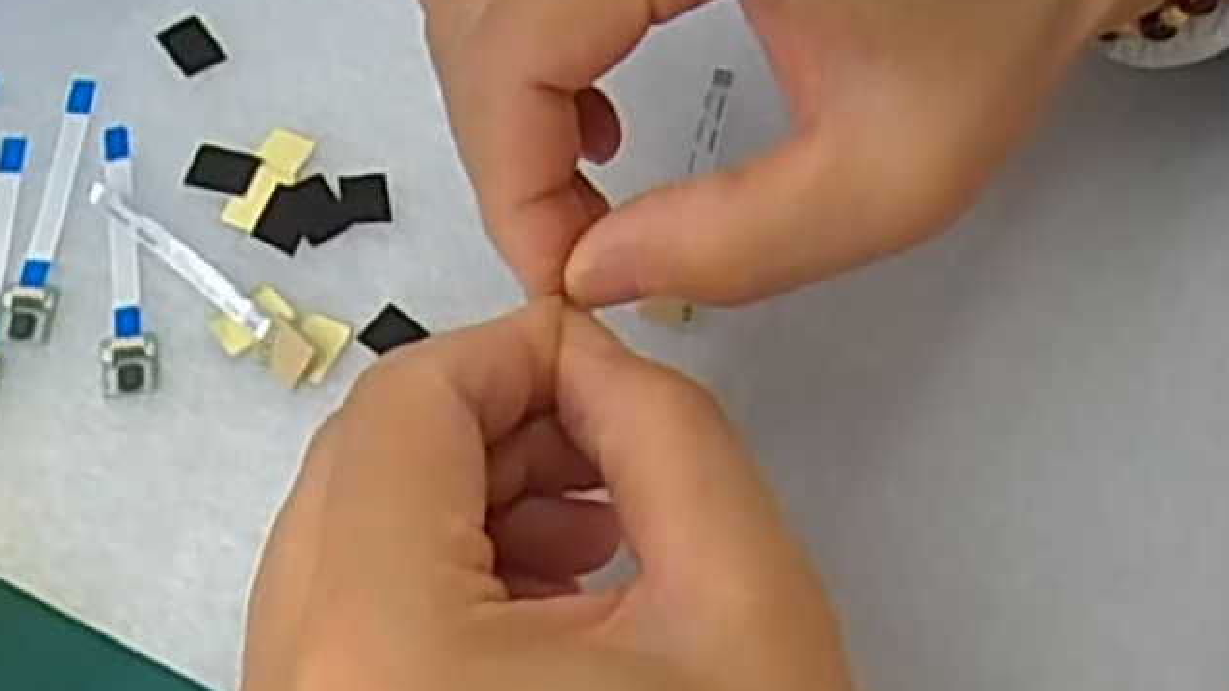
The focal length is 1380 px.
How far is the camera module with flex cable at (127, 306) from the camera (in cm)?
28.4
